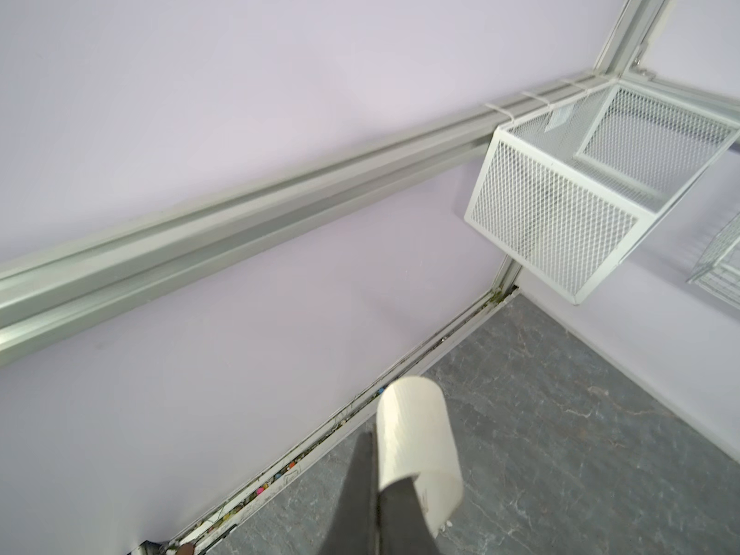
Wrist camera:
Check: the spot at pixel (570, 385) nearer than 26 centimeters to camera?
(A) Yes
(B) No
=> B
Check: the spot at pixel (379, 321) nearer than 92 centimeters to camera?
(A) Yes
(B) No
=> A
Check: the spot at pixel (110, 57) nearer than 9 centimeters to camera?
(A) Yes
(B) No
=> B
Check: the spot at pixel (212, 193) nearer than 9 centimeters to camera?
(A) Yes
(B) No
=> B
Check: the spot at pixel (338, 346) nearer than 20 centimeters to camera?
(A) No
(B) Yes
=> A
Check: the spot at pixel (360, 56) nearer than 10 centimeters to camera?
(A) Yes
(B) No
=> B
